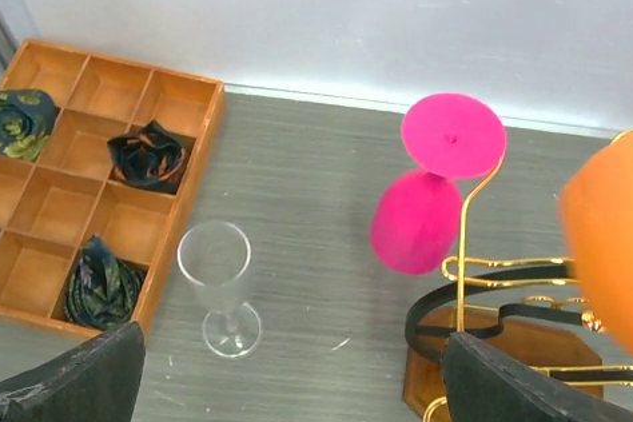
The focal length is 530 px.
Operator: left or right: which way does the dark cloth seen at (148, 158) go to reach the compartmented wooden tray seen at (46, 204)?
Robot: Left
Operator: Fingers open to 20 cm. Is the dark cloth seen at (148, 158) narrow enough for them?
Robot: Yes
